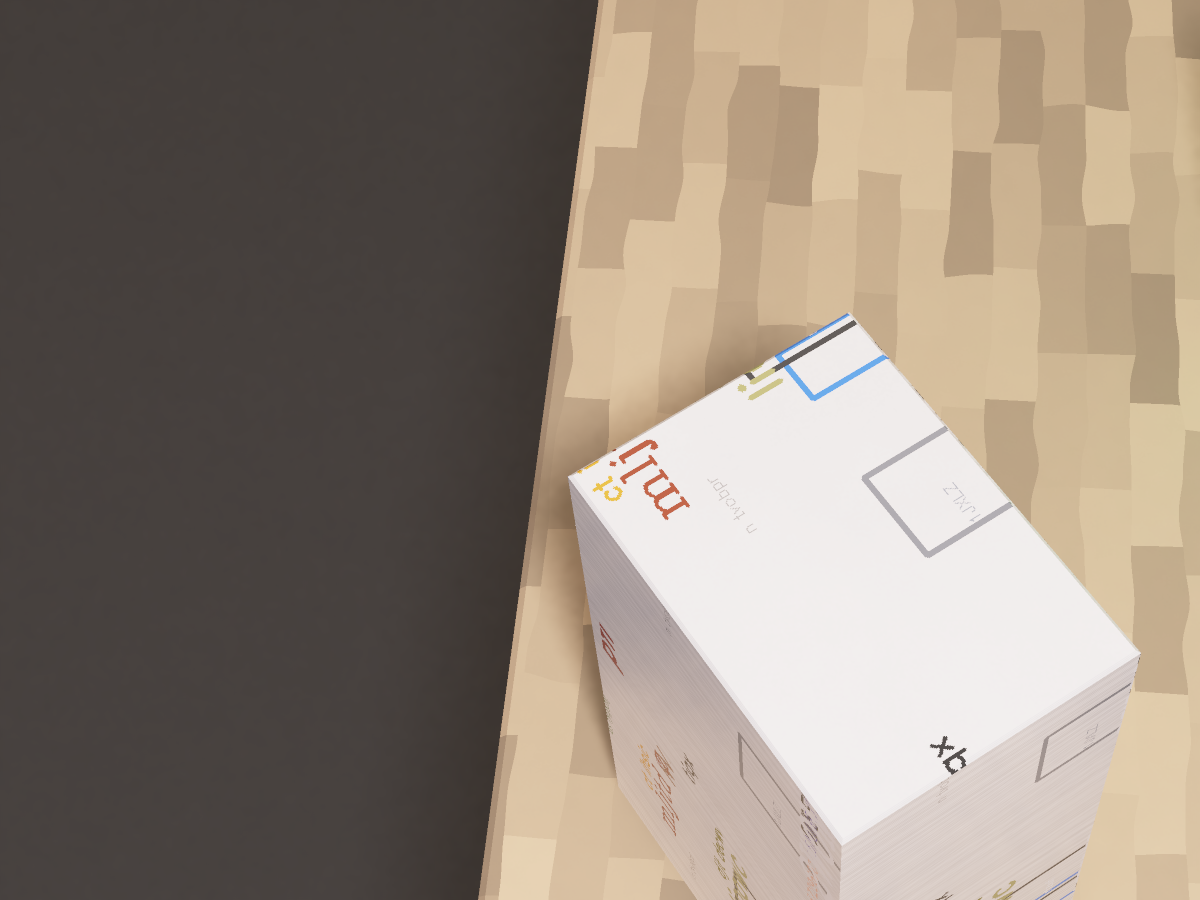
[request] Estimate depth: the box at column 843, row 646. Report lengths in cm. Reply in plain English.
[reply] Depth: 46.0 centimeters.
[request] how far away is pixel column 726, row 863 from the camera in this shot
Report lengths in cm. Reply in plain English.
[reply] Roughly 54.6 centimeters.
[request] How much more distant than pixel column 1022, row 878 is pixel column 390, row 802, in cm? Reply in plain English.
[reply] Pixel column 390, row 802 is 82.8 centimeters farther back.
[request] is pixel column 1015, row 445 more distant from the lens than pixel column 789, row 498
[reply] Yes.
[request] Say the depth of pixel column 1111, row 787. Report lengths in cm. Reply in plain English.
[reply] It's 61.3 centimeters away.
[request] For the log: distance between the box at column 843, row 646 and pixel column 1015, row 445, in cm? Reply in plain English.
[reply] approx 22.0 centimeters
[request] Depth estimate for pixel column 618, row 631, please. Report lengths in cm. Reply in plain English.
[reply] It's 51.9 centimeters away.
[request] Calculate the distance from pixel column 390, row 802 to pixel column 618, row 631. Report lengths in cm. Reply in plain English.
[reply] About 86.2 centimeters.
